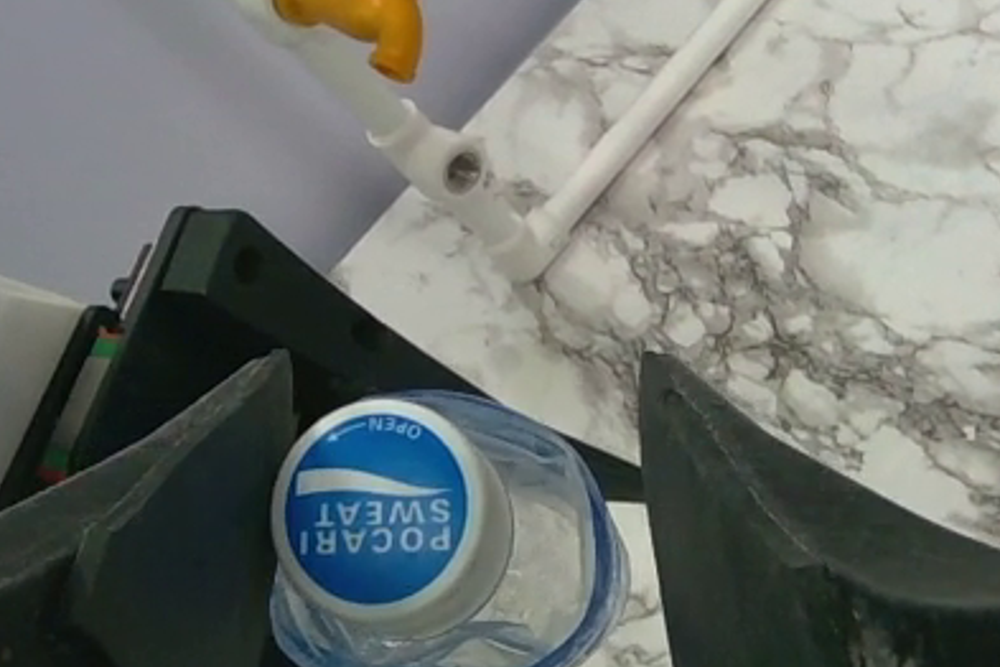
The blue-and-white cap seen at (388, 502): how wide?
[1] 0.067m [2] 0.034m

[2]

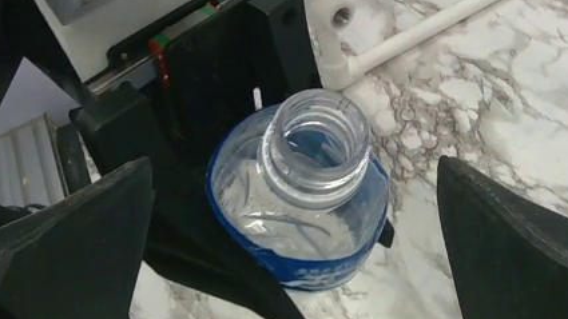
The bottle seen at (298, 182): how wide?
[1] 0.061m [2] 0.211m [3] 0.113m [4] 0.391m

[1]

